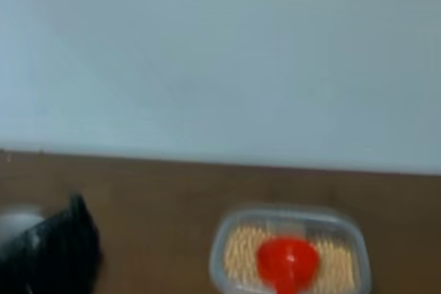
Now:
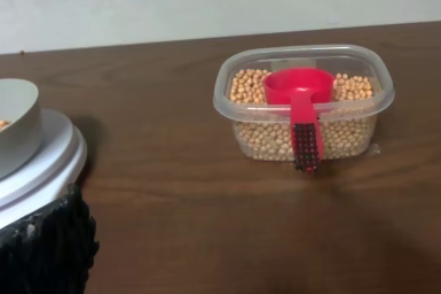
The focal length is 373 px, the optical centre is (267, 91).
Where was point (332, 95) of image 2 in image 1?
[316, 274]
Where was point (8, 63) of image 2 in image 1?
[27, 162]
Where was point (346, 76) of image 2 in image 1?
[332, 247]
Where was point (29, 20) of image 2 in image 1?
[55, 126]
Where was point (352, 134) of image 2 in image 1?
out of view
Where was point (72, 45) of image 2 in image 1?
[89, 152]
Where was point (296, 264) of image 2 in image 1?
out of view
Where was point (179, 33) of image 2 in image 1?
[187, 155]
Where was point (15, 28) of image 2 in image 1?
[41, 131]
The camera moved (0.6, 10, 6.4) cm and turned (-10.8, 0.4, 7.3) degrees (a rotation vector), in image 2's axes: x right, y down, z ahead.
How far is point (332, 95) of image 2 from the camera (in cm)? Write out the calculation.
In image 1: (316, 274)
Lens distortion: small
Without the rotation = (316, 274) rotated by (10.8, -0.4, -7.3) degrees = (327, 187)
Disparity in y = 187 - 95 = 92 px
Pixels from centre = 187 - 91 = 96 px
Depth = (focal length · move down - pixels from centre · move ahead) / disparity = (373 · 10 - 96 · 6.4) / 92 = (3730 - 614.4) / 92 = 3115.6 / 92 = 33.9 cm
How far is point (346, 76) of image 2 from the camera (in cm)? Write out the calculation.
In image 1: (332, 247)
Lens distortion: small
Without the rotation = (332, 247) rotated by (10.8, -0.4, -7.3) degrees = (340, 161)
Disparity in y = 161 - 76 = 85 px
Pixels from centre = 161 - 91 = 70 px
Depth = (focal length · move down - pixels from centre · move ahead) / disparity = (373 · 10 - 70 · 6.4) / 85 = (3730 - 448) / 85 = 3282 / 85 = 38.6 cm
